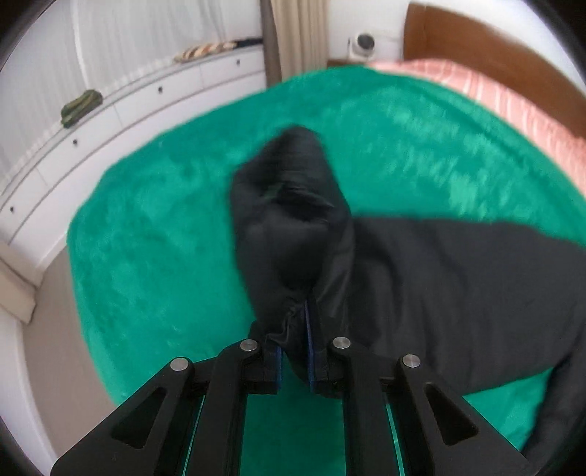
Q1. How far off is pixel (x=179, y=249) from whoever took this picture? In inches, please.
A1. about 6.4 inches

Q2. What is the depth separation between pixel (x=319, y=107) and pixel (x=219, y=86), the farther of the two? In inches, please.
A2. about 35.0 inches

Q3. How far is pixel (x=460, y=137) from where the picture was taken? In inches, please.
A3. about 10.8 inches

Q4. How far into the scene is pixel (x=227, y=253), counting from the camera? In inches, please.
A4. about 6.3 inches

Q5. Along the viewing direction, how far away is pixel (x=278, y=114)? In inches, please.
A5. about 12.5 inches

